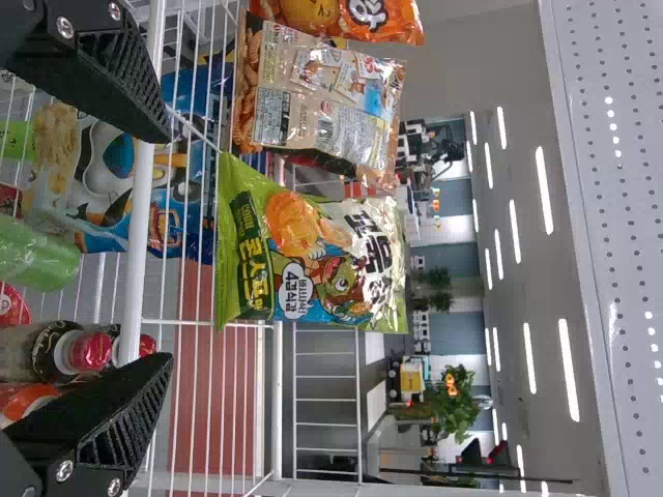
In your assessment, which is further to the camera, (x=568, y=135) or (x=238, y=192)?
(x=568, y=135)

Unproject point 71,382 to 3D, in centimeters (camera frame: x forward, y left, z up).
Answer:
(42.4, 27.7, -14.4)

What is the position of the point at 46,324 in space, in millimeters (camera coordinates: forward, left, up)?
(412, 295, -80)

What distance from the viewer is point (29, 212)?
474mm

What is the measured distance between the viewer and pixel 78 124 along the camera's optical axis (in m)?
0.487

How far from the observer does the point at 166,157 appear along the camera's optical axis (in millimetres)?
493

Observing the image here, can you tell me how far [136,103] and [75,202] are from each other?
408mm

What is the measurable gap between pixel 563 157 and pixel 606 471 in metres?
0.322

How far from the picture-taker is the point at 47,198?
0.470 m

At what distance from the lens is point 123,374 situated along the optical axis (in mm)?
127

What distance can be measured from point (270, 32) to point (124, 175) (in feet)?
0.769

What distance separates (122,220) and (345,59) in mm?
312

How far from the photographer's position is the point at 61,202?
465mm

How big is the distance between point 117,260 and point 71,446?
538 mm

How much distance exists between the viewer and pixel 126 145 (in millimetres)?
481

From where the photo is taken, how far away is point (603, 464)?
0.393 metres

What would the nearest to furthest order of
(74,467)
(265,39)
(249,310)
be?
1. (74,467)
2. (249,310)
3. (265,39)

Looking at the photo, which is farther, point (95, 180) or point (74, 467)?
point (95, 180)

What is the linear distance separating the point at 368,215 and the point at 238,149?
15.7 centimetres

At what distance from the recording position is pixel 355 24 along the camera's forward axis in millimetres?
506

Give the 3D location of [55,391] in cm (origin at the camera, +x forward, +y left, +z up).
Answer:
(39.8, 27.6, -14.4)

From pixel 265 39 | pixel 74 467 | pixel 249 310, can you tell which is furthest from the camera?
pixel 265 39
